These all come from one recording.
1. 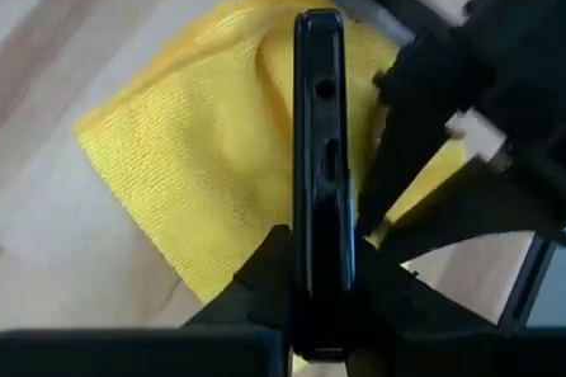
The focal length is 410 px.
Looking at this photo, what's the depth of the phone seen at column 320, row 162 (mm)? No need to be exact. 80 mm
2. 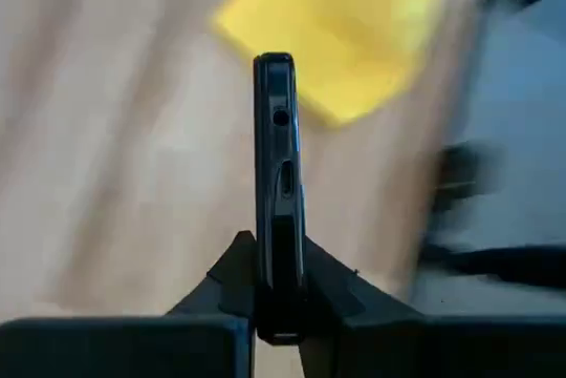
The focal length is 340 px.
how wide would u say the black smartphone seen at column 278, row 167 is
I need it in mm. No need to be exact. 11 mm
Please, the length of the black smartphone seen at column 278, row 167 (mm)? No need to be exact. 70 mm
